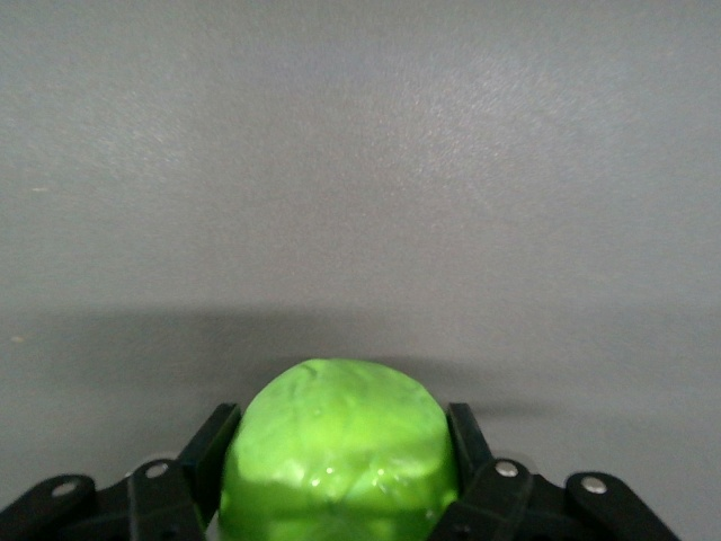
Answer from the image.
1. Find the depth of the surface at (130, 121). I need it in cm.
Maybe 17.5 cm.
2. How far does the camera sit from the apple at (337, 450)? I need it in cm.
11.4 cm from the camera.
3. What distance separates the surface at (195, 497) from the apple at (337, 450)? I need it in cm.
Just about 4.0 cm.
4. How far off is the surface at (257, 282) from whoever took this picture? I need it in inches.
About 7.1 in from the camera.
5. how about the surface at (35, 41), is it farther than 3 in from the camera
Yes
